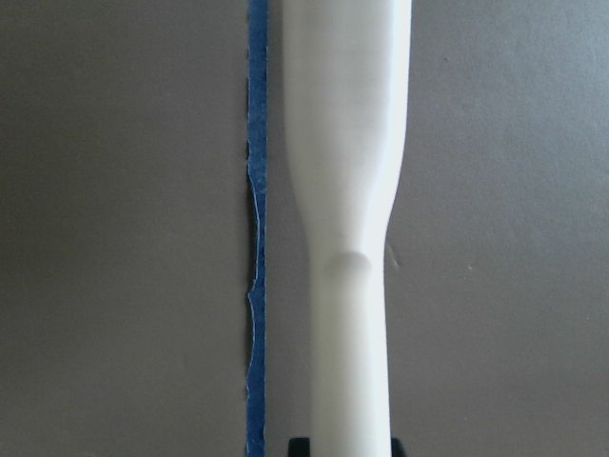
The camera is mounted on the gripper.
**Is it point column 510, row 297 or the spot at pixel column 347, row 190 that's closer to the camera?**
the spot at pixel column 347, row 190

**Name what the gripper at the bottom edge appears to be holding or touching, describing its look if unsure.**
a smooth white handle

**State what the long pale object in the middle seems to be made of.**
plastic

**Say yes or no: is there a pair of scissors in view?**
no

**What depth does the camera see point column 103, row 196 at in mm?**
224 mm

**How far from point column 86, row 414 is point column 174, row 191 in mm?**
127 mm

